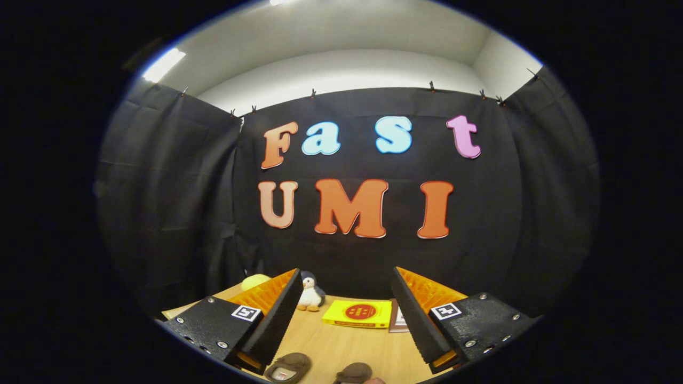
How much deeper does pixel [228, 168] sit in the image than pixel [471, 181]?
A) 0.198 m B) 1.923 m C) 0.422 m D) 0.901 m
C) 0.422 m
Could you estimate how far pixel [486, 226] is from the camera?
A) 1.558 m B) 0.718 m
B) 0.718 m
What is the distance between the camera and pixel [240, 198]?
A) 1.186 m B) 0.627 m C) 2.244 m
A) 1.186 m
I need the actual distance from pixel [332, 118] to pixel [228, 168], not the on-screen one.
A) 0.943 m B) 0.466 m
A) 0.943 m
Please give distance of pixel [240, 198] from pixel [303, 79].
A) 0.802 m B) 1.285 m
B) 1.285 m
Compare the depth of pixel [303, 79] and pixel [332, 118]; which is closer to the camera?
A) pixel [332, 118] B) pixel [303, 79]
A) pixel [332, 118]
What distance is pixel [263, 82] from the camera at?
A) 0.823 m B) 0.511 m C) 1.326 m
C) 1.326 m
